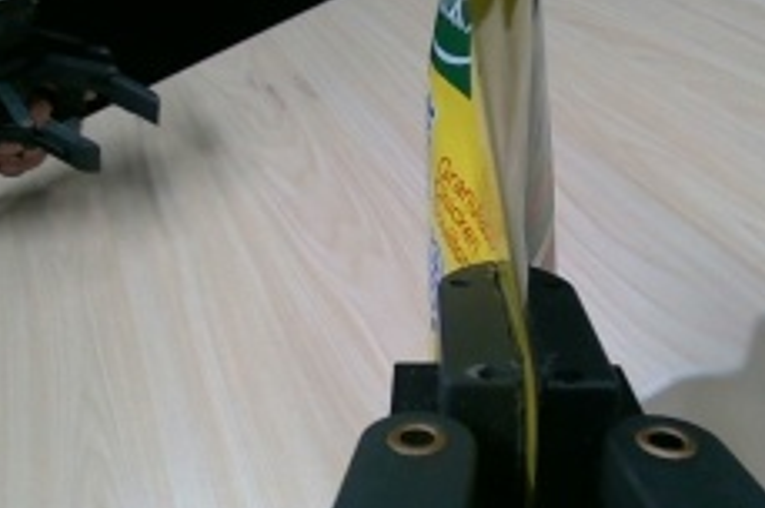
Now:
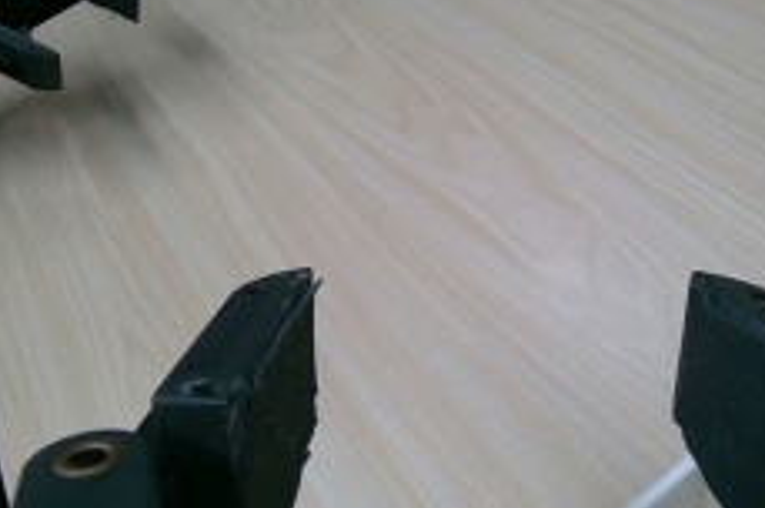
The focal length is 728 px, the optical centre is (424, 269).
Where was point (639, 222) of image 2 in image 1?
hidden
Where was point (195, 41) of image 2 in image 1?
[206, 139]
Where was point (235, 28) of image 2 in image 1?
[233, 137]
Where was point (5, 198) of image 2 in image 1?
[27, 263]
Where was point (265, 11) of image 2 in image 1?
[260, 125]
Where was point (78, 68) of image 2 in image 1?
[115, 152]
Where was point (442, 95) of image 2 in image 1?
[367, 217]
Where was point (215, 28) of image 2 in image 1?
[218, 135]
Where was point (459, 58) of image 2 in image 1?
[390, 186]
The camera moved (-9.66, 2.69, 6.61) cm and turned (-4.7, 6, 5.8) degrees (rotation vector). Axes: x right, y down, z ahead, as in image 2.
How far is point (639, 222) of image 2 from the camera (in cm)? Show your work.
In image 1: hidden, so can't triangulate
Depth ≈ 29.4 cm
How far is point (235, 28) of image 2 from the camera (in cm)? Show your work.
In image 1: (233, 137)
Lens distortion: small
Corrected for the turn = (233, 137) rotated by (4.7, -6, -5.8) degrees = (128, 94)
Parallax in x = 128 - 235 = -107 px
Pixels from centre = 128 - 424 = -296 px
Depth = (focal length · move right - pixels from centre · move ahead) / parallax = (728 · (-9.66) - (-296) · 6.61) / (-107) = (-7032.48 - (-1956.56)) / (-107) = -5075.92 / (-107) = 47.4 cm
